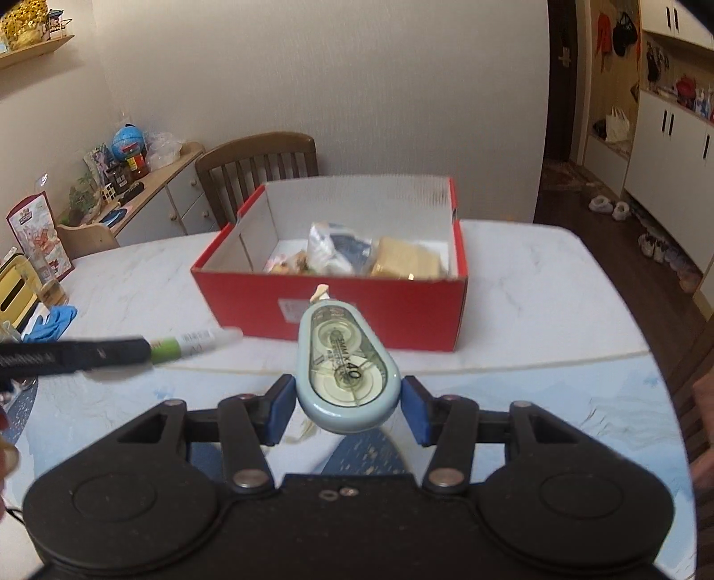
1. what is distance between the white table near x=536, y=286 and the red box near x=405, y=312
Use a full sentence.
Measured in 3D, the distance from the white table near x=536, y=286 to the red box near x=405, y=312 is 22.3 centimeters.
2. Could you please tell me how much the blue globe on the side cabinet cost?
I'm sorry, but the photo can't tell me what the globe cost.
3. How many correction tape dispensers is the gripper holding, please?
The gripper is holding one correction tape dispenser.
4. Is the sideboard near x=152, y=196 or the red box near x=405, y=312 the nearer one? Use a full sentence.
Between the red box near x=405, y=312 and the sideboard near x=152, y=196, the nearer to the camera turns out to be the red box.
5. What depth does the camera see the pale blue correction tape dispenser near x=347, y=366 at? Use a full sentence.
The pale blue correction tape dispenser near x=347, y=366 sits 14.1 centimeters from the camera.
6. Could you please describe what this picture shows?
A black gripper holds a correction tape dispenser with a pale blue-green rim over a light-coloured table, with an open red box holding a few items behind it and a chair, cabinets and a doorway in the background.
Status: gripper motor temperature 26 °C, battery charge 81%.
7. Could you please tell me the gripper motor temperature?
It is 26 °C.
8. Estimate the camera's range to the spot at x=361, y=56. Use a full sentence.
The distance between the lens and the spot at x=361, y=56 is 86.0 centimeters.
